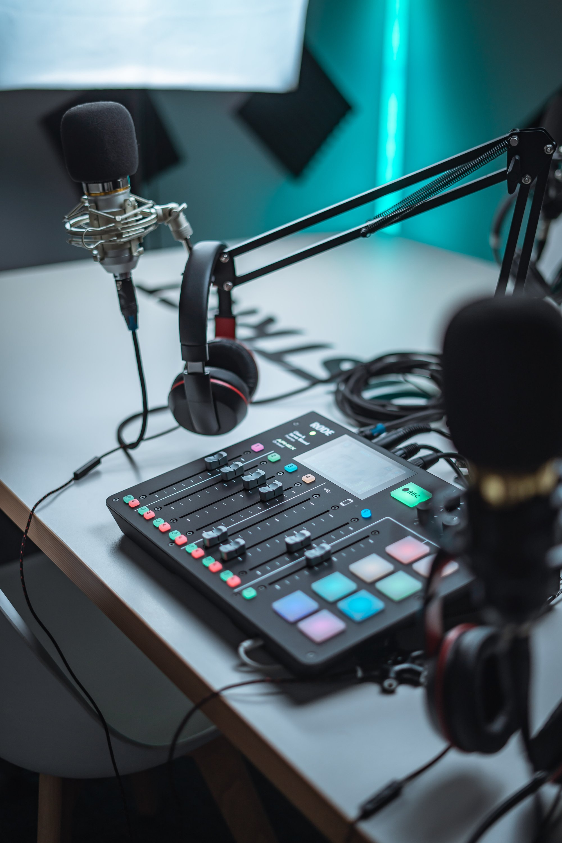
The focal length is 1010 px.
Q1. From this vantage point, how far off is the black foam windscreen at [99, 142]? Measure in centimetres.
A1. 102.4cm

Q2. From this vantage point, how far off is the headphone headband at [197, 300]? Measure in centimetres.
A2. 102.3cm

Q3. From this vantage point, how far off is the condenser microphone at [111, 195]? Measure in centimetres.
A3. 105.1cm

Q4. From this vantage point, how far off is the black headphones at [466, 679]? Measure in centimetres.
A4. 71.0cm

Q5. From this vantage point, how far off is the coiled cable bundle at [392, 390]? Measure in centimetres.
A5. 136.5cm

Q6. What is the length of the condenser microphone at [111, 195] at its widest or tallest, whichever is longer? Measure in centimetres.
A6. 24.1cm

